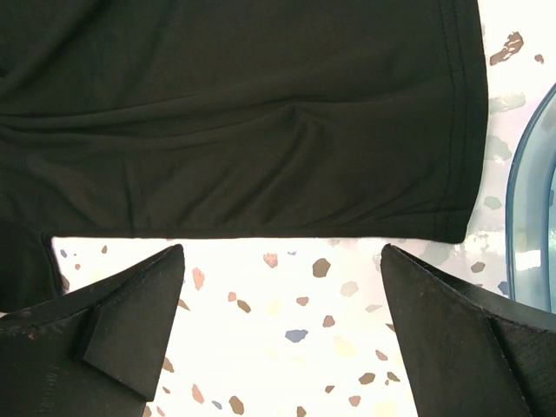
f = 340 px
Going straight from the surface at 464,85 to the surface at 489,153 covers 4 centimeters.
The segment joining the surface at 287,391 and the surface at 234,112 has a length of 22 centimeters.
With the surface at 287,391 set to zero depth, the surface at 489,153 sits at -8 centimeters.
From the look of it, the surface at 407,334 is 12 centimeters from the camera.
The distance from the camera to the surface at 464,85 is 20 centimeters.
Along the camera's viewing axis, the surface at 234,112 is 25 centimeters out.
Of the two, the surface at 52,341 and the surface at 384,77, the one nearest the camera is the surface at 52,341.
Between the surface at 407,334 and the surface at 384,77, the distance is 16 centimeters.
